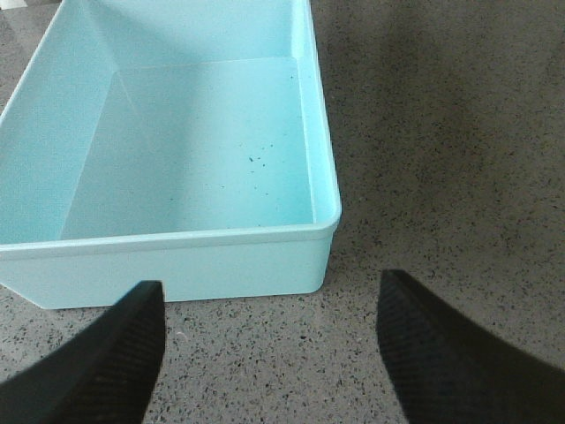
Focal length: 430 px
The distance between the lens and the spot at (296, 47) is 48.9 centimeters.
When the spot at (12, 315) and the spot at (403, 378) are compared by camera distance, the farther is the spot at (12, 315).
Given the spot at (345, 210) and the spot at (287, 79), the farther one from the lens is the spot at (287, 79).
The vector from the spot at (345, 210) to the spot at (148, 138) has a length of 21.2 centimeters.
